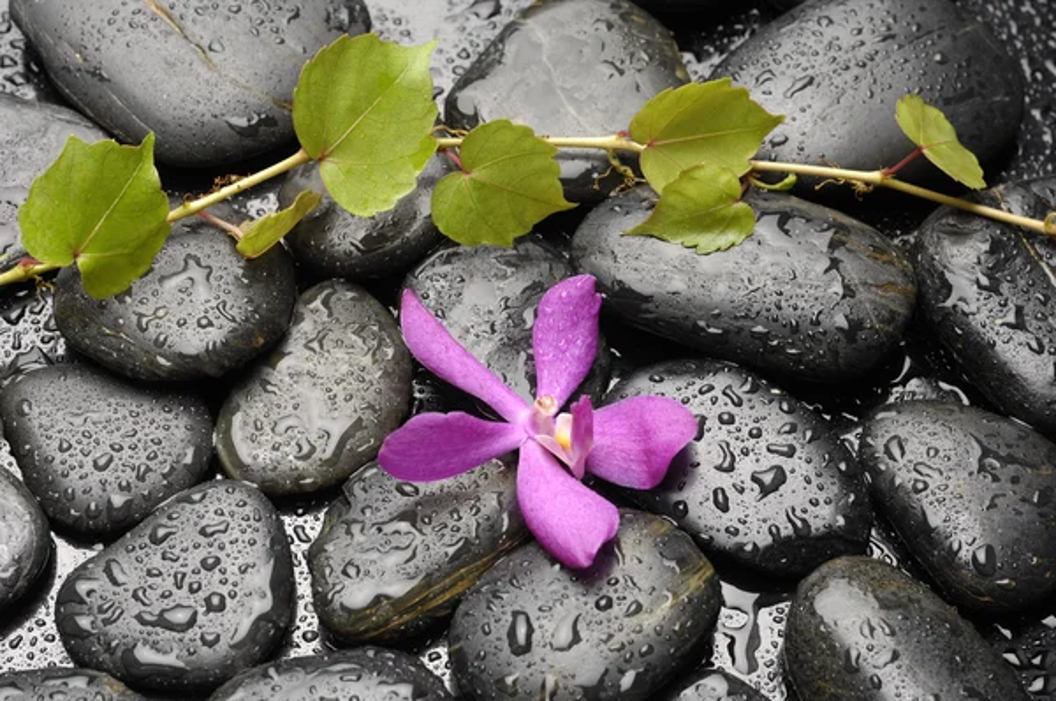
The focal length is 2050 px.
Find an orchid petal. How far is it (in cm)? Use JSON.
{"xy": [446, 446], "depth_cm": 38.7}
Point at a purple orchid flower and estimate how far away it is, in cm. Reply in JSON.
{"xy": [541, 423], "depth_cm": 39.4}
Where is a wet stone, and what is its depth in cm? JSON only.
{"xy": [759, 286], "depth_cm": 40.8}
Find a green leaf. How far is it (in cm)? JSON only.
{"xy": [366, 120], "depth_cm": 39.6}
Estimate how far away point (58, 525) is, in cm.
40.9
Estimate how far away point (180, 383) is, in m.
0.415
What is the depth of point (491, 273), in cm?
41.9
